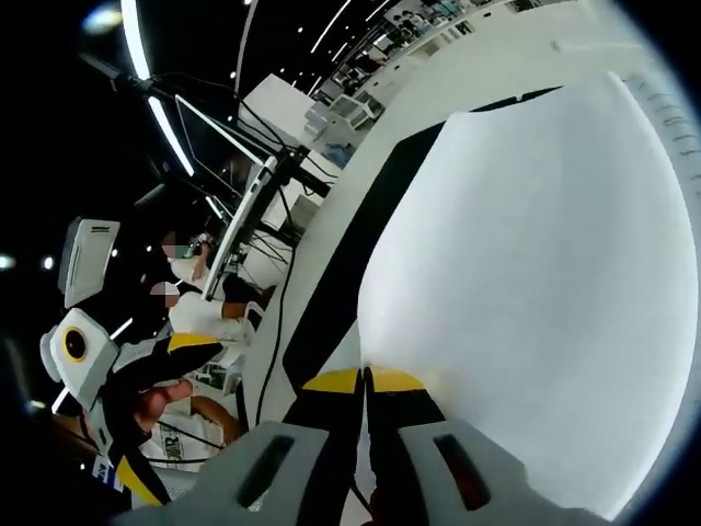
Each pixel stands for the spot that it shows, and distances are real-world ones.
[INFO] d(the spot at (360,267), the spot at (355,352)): 3.1 inches
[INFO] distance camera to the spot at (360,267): 7.9 inches
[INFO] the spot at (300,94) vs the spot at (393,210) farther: the spot at (300,94)
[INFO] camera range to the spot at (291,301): 12.0 inches
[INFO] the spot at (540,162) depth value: 3.6 inches
